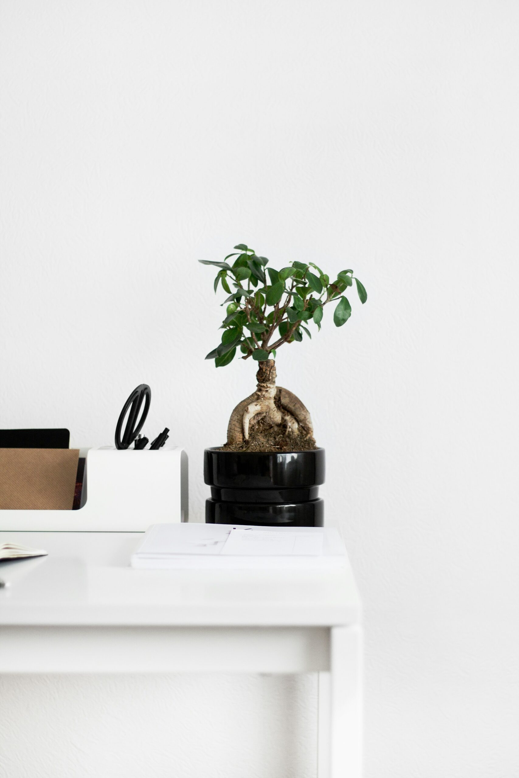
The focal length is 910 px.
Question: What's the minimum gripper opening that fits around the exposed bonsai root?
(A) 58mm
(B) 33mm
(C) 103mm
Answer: C

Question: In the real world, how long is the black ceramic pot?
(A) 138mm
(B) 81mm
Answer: A

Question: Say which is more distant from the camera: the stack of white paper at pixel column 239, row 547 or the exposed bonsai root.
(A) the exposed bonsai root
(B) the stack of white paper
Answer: A

